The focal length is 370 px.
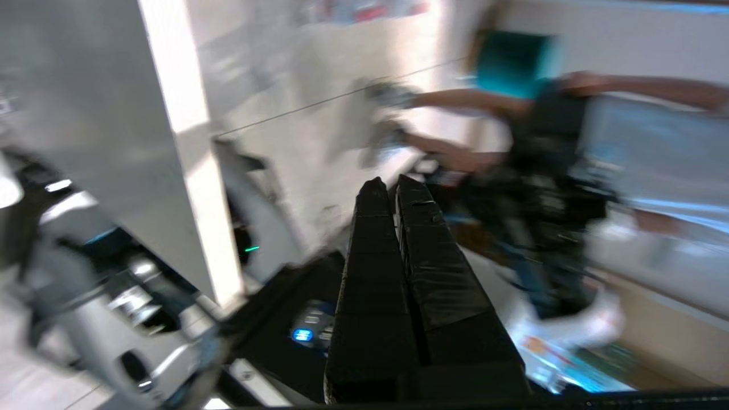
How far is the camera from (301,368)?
1.295 feet

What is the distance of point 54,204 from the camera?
2.051 ft

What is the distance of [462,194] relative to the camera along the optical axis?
60.1 centimetres

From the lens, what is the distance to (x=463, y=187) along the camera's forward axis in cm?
60.2

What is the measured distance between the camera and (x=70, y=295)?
2.133 ft

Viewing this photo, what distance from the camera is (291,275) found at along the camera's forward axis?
543 mm

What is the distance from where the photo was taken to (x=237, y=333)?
0.495 meters

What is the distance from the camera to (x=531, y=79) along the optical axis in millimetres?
1713

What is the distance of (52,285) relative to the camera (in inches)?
25.24
